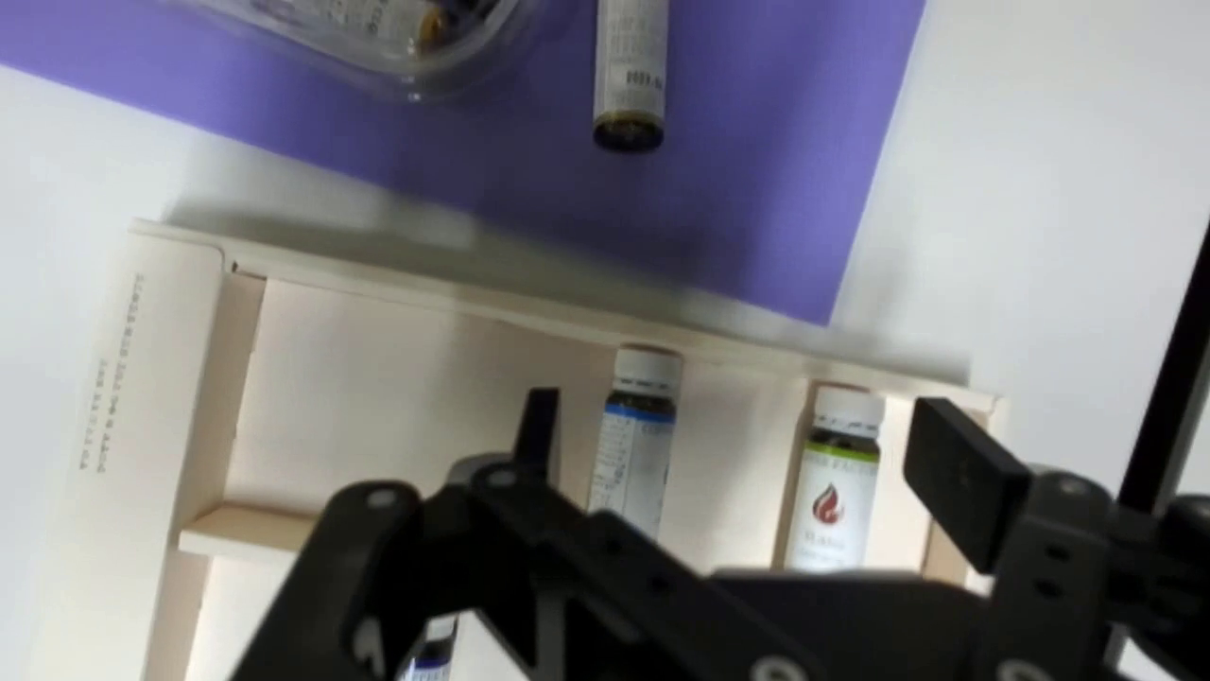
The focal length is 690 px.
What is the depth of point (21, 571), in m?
0.240
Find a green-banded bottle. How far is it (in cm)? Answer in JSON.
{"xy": [834, 500], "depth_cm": 21.9}
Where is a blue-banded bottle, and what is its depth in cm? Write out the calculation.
Position in the image: (635, 453)
Endpoints: (598, 434), (671, 446)
Size in the image = √((671 - 598)² + (446 - 434)²) = 74 px
Physical size ≈ 2.4 cm
Distance = focal length × physical size / size in the image = 690 × 2.4 / 74 = 22.4 cm
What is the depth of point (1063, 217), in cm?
24.7
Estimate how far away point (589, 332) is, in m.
0.229
